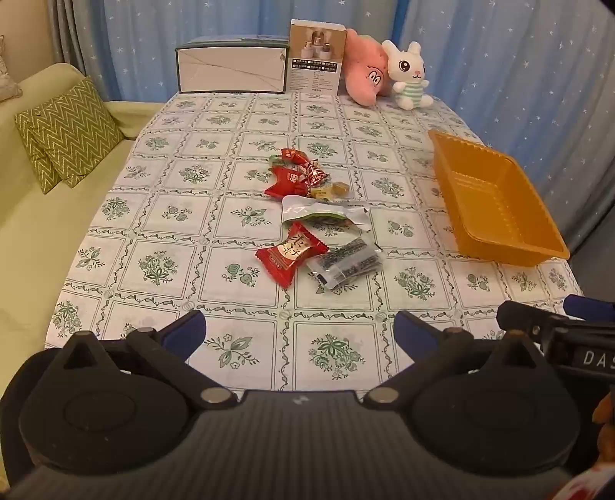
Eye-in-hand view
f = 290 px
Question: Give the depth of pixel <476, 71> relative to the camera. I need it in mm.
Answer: 729 mm

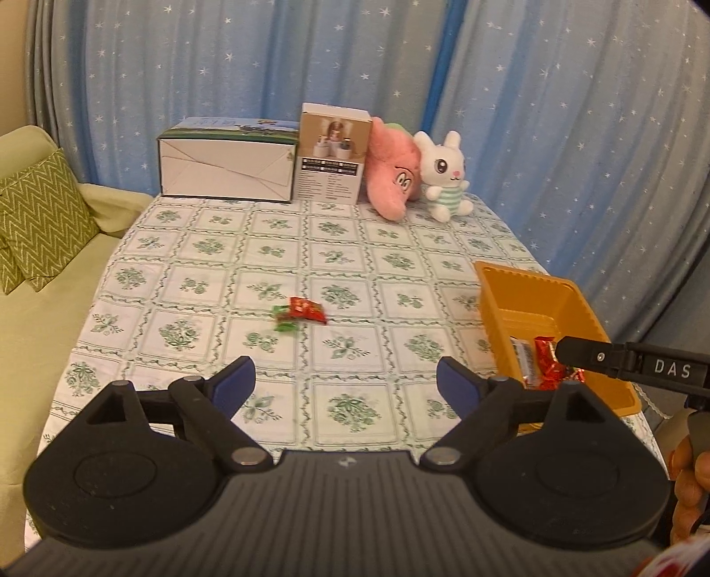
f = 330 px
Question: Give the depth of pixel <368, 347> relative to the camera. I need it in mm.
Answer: 400 mm

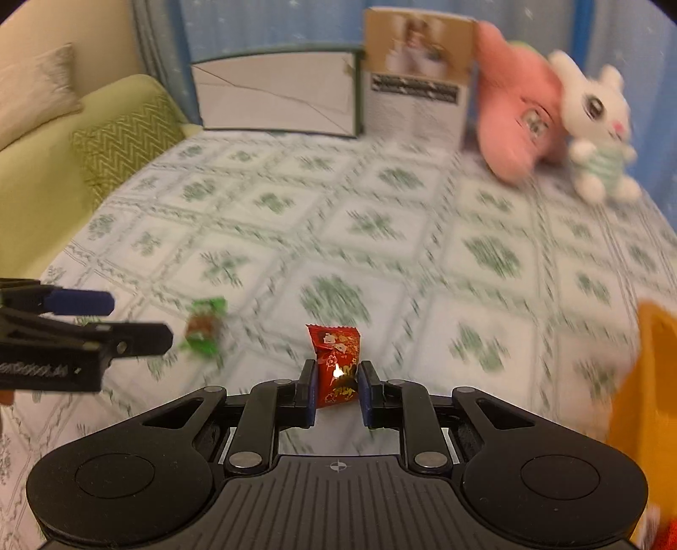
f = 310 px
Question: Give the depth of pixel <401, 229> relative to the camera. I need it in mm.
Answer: 261 mm

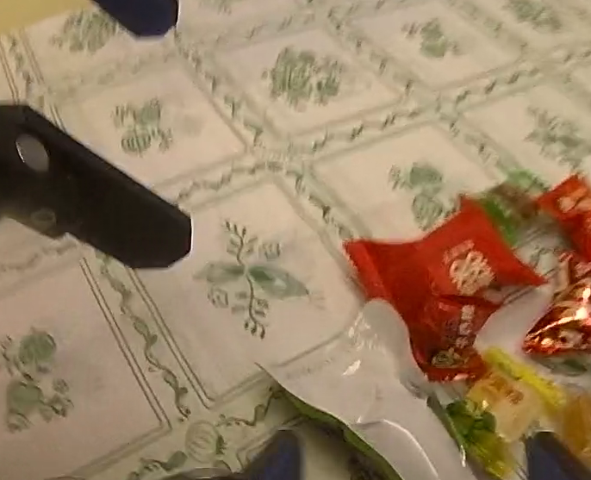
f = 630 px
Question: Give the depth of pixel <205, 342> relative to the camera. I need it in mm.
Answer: 220 mm

